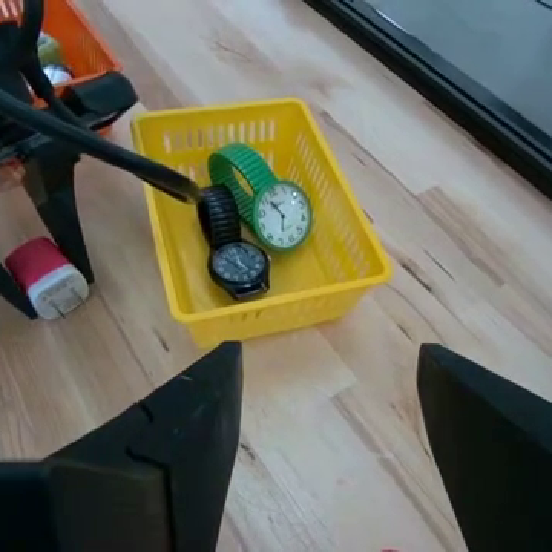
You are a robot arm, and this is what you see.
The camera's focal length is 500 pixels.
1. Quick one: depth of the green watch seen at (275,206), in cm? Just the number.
30.6
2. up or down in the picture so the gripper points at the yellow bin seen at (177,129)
up
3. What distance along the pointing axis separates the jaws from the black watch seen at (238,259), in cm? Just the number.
18.9
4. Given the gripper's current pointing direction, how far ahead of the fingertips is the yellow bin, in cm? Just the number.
23.3
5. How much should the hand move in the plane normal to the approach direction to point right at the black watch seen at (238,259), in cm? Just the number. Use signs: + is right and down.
[-3.9, 3.8]
